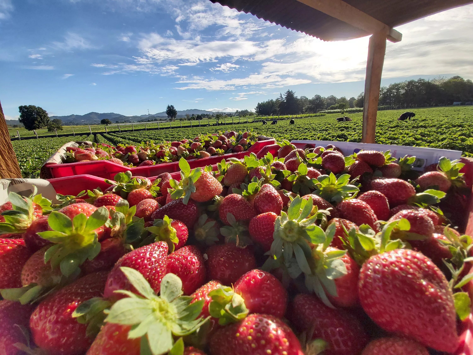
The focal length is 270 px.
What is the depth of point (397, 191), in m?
0.209
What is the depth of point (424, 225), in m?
0.165
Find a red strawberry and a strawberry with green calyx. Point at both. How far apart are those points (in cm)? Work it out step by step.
Red strawberry: at (141, 263), depth ≈ 14.3 cm
Strawberry with green calyx: at (74, 239), depth ≈ 14.8 cm
Gap across the image ≈ 4.1 cm
Depth gap = 14.8 - 14.3 = 0.5 cm
Total distance = sqrt(gap across the image^2 + depth gap^2) = sqrt(4.1^2 + 0.5^2) = 4.1 cm
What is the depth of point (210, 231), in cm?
18.3
